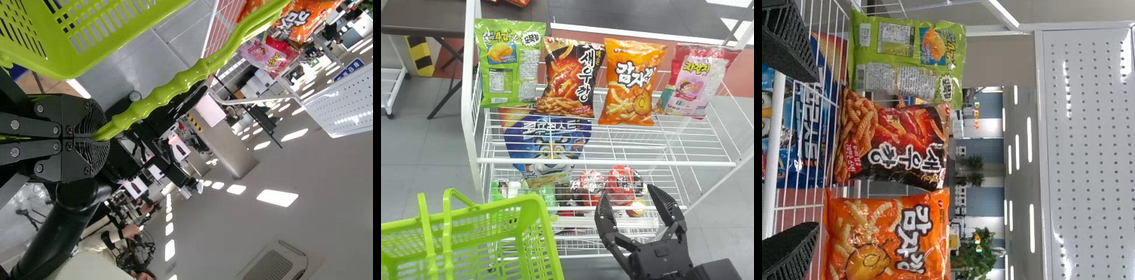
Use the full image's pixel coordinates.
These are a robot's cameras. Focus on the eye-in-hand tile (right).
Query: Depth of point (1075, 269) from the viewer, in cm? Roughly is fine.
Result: About 51cm
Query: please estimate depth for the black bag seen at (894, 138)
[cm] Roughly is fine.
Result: About 48cm
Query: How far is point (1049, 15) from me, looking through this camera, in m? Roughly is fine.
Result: About 1.77m
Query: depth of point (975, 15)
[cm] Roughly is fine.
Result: About 175cm
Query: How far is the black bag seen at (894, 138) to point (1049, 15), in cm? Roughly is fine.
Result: About 162cm
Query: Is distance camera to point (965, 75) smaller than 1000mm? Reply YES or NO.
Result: NO
